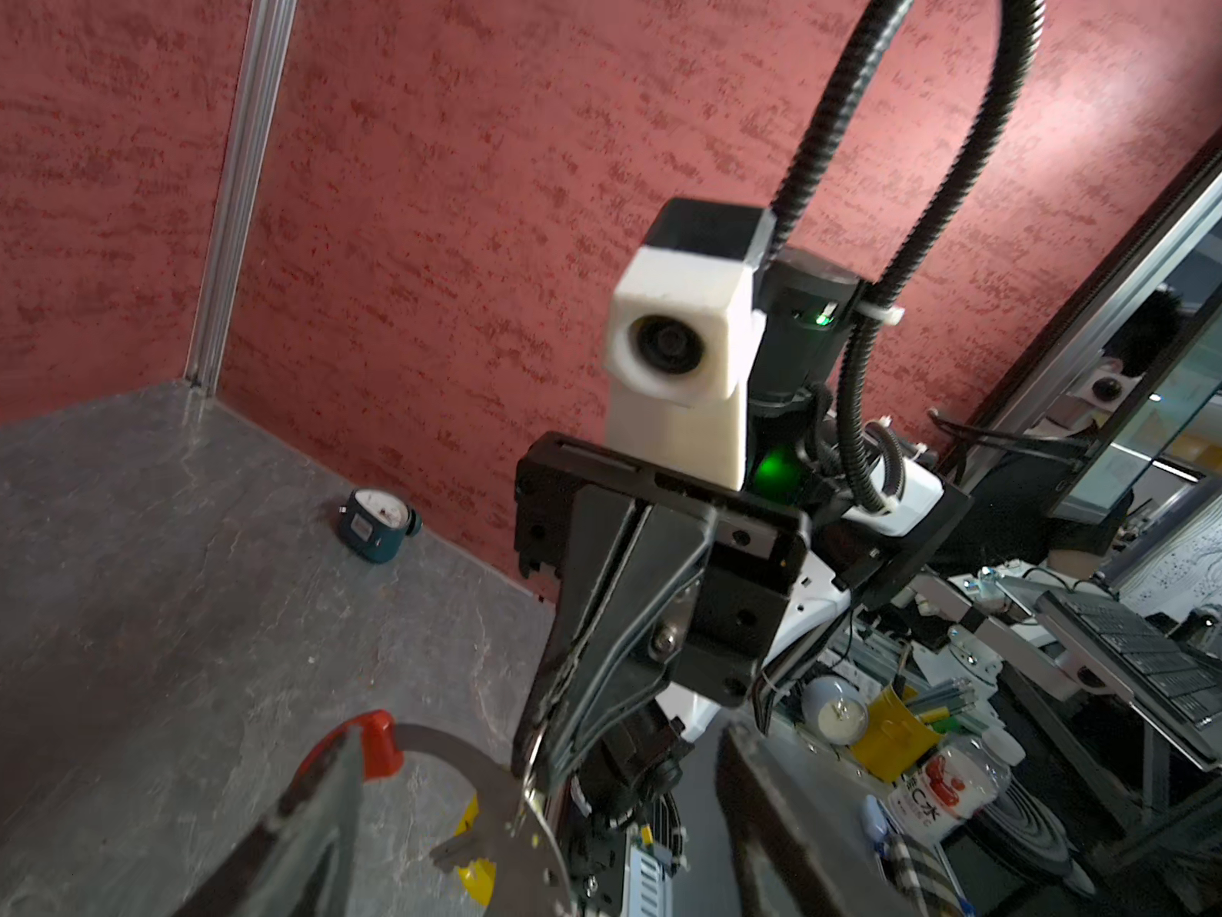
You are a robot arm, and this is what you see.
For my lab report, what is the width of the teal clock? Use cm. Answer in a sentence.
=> For the teal clock, the width is 8.6 cm.
